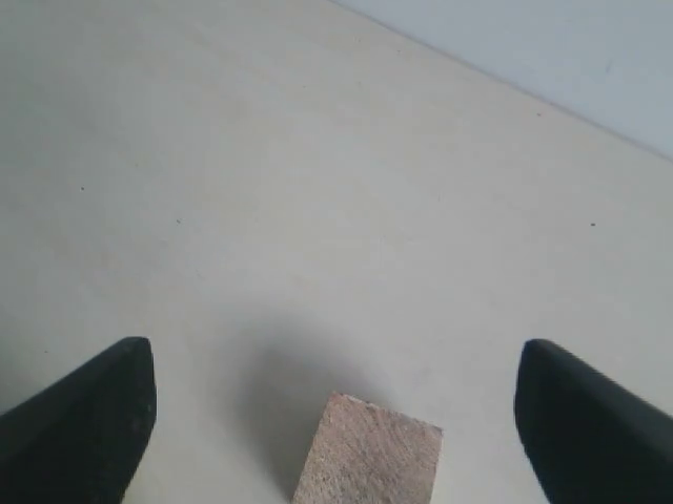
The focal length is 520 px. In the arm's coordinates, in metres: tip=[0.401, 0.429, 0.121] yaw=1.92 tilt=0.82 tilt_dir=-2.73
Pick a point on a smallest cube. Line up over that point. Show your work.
Smallest cube: pixel (372, 456)
Where the gripper would land: (349, 425)
Gap right in the picture ~ 0.009 m
Gap up in the picture ~ -0.012 m
Picture right, in the arm's axes = (cos(yaw), sin(yaw)) = (cos(1.92), sin(1.92)) = (-0.342, 0.940)
Picture up, in the arm's axes = (-sin(yaw), cos(yaw)) = (-0.940, -0.342)
Move = gap right * picture right + gap up * picture up = 0.009 * (-0.342, 0.940) + (-0.012) * (-0.940, -0.342) = (0.008, 0.013) m
Goal = tip + move = (0.401, 0.429) + (0.008, 0.013) = (0.409, 0.442) m
Distance to move = sqrt(0.008**2 + 0.013**2) = 0.015 m
Lined up before the move (within 0.02 m)? 0.015 < 0.02, so yes
